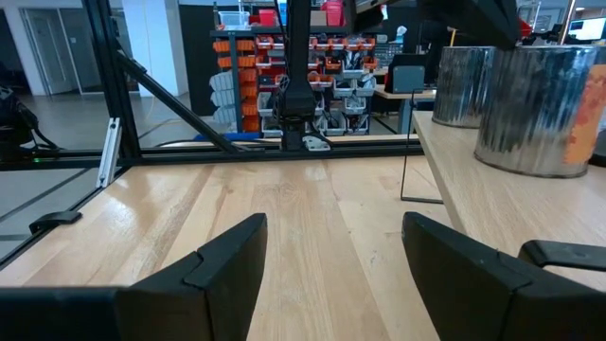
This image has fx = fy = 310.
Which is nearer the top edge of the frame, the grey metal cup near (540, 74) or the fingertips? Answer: The grey metal cup near (540, 74)
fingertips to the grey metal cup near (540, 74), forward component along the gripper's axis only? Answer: 11.8 cm
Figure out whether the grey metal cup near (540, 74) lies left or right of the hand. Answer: Right
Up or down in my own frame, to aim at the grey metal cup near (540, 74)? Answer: Up
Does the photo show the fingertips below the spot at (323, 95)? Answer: Yes
